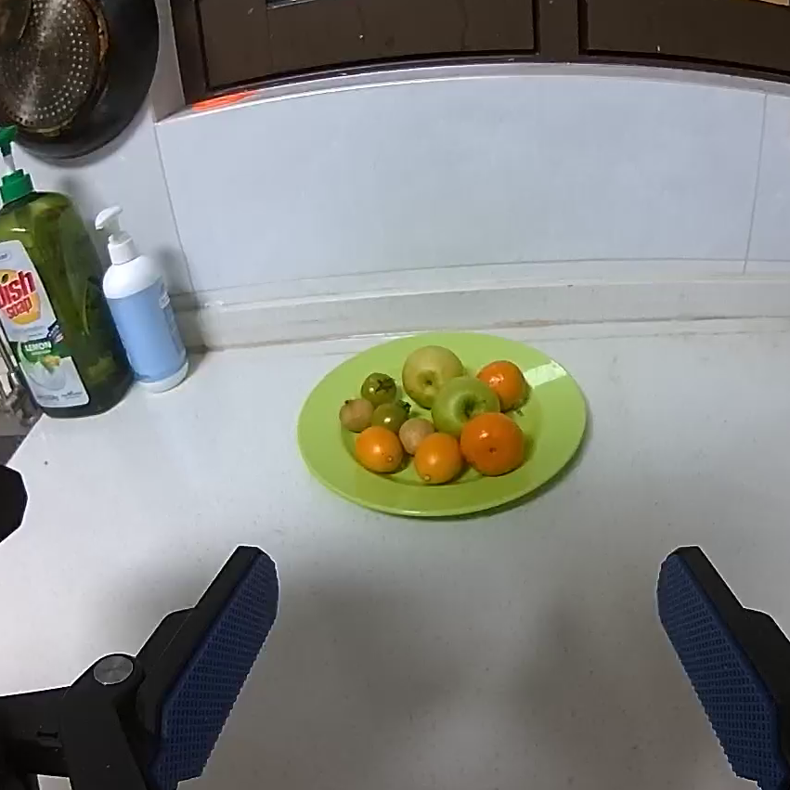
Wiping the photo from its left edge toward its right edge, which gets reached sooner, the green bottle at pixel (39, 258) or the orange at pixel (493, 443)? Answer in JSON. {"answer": "the green bottle"}
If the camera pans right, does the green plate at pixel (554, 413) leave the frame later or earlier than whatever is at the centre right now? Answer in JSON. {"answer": "later"}
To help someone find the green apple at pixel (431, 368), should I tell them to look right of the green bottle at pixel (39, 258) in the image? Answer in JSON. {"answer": "yes"}
